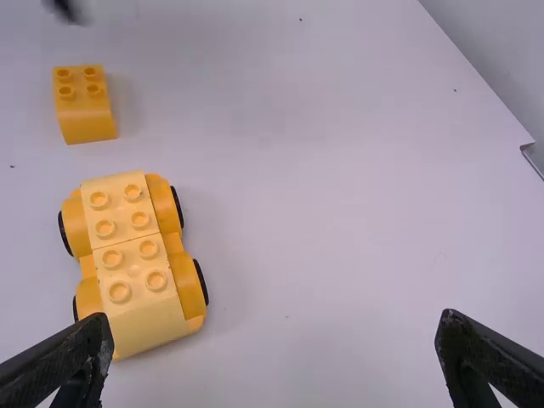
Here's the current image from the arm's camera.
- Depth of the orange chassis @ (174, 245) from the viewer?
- That's 17.8 centimetres.
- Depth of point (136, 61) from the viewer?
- That's 26.4 centimetres.
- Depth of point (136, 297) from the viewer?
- That's 14.7 centimetres.
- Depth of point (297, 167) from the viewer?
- That's 24.8 centimetres.
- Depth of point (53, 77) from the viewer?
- That's 21.4 centimetres.
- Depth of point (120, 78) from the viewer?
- That's 25.2 centimetres.
